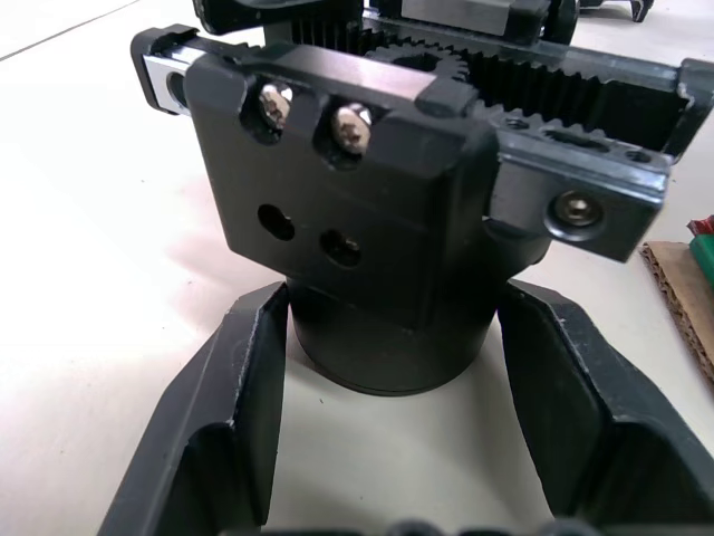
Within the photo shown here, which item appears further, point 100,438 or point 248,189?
point 100,438

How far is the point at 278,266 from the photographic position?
0.223 feet

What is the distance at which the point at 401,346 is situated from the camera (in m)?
0.074

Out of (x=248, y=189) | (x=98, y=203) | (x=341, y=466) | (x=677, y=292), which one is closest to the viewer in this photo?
(x=248, y=189)

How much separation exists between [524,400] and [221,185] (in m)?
0.062

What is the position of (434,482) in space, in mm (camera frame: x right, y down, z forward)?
(15, 40, 81)

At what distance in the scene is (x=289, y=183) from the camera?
0.187ft

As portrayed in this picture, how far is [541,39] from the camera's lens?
0.070 metres

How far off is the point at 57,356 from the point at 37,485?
29mm

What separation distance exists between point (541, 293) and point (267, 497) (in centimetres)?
5.7

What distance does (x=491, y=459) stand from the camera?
0.084 metres

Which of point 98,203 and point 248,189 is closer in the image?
point 248,189

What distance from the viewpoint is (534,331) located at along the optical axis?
0.074 meters

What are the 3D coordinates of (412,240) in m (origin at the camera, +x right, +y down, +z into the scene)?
(0.007, -0.003, 0.051)

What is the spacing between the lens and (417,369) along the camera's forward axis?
0.257 ft

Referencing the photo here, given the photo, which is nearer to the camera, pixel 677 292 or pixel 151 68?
pixel 151 68

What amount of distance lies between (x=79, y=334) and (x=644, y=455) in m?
0.113

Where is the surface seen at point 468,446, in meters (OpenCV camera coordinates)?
(0.022, 0.035, 0.086)

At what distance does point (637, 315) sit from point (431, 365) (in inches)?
2.57

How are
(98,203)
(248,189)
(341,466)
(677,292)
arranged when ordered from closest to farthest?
(248,189) → (341,466) → (677,292) → (98,203)

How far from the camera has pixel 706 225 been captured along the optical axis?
0.113 m

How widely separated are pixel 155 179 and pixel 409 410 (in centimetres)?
11.1

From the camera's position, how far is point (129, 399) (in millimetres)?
92
